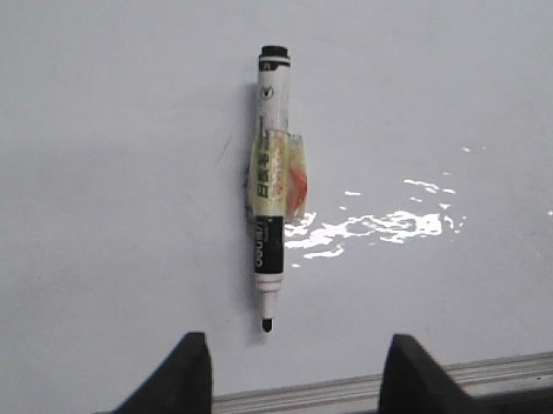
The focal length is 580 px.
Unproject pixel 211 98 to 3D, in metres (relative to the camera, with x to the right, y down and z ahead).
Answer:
(-0.032, -0.054, 0.290)

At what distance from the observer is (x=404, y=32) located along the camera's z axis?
297 millimetres

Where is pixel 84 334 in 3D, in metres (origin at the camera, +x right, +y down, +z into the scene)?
(-0.093, 0.062, 0.287)

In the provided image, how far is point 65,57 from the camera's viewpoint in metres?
0.28

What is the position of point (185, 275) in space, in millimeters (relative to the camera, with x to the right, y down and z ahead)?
(-45, 34, 290)

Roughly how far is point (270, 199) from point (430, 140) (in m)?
0.09

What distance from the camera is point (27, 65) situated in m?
0.28

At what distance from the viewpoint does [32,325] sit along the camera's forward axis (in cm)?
28.5

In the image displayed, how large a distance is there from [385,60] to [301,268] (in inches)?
4.52

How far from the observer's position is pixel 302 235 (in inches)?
11.57

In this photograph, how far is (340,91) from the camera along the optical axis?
295 mm

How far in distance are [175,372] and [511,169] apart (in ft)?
0.84

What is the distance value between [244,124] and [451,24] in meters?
0.12

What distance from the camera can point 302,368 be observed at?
29.6cm

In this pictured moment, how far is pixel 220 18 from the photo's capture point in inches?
11.40

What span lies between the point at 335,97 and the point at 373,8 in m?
0.05

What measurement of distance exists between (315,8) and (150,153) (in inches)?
4.34

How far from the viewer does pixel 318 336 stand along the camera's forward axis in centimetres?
29.6
